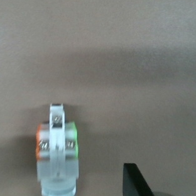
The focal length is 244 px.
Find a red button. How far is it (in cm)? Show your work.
Location: (56, 167)
Opposite edges: (36, 159), (78, 159)
Span in the image = 78 - 36 = 42 px
Actual span ≈ 3.0 cm
Depth = focal length · actual span / span in the image = 244 · 3.0 / 42 = 17.4 cm
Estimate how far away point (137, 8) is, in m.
0.200
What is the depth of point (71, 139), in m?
0.176
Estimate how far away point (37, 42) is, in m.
0.198
